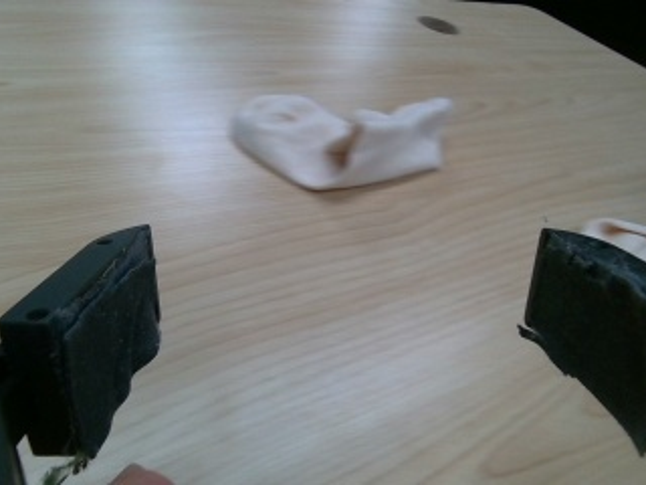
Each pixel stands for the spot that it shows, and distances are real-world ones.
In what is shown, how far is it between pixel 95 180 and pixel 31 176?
0.028m

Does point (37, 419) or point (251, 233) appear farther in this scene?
point (251, 233)

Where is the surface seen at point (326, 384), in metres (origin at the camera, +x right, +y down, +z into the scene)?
(0.001, 0.053, 0.162)

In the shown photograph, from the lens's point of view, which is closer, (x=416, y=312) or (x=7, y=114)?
(x=416, y=312)

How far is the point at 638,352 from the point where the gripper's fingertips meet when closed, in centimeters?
6.4

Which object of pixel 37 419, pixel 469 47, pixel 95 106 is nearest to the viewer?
pixel 37 419

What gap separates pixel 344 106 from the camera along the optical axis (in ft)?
1.035

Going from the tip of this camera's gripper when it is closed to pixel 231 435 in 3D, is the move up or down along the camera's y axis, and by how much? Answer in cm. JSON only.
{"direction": "down", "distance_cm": 5.5}

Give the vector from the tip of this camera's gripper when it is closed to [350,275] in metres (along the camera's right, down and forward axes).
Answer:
(0.009, 0.008, 0.089)

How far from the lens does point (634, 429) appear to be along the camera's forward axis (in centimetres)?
7.2

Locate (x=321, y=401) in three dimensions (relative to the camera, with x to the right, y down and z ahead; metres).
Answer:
(-0.001, 0.057, 0.157)

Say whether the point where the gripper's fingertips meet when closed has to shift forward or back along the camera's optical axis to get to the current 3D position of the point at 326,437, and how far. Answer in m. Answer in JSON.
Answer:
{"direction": "forward", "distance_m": 0.035}

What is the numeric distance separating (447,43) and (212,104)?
29.6 cm

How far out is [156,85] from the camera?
0.906ft

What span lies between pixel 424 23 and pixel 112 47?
343mm

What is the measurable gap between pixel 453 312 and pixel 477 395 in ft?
0.129

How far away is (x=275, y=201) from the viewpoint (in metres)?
0.227

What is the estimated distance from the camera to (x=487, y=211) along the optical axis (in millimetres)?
265

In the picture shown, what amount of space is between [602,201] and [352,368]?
0.777ft

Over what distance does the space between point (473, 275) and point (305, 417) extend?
0.381 ft

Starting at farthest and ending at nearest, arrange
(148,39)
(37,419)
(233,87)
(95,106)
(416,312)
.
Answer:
(148,39) → (233,87) → (95,106) → (416,312) → (37,419)

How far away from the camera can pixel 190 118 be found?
0.260m

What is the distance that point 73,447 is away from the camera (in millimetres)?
63

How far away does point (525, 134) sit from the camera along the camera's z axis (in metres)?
0.350

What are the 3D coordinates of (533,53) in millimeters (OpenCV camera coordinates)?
(238, -214, 507)

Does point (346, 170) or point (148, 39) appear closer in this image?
point (346, 170)

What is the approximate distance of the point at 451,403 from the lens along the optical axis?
6.68 inches
